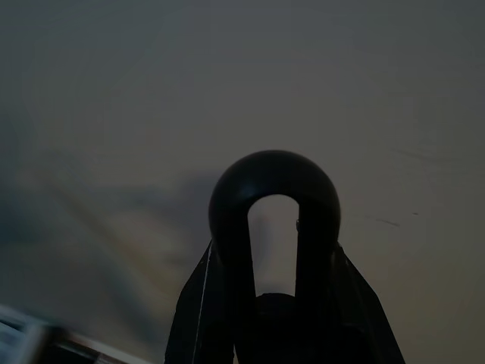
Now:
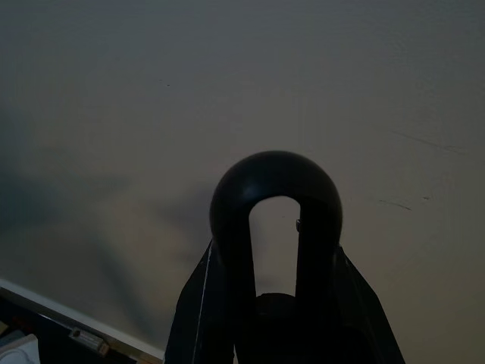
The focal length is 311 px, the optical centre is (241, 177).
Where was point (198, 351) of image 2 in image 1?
on the gripper
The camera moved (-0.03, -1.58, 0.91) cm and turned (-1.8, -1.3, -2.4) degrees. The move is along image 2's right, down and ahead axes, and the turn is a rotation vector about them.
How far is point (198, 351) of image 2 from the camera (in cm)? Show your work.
Same point in image 1: it moves with the camera, so can't triangulate
Estimated depth ≈ 6.8 cm
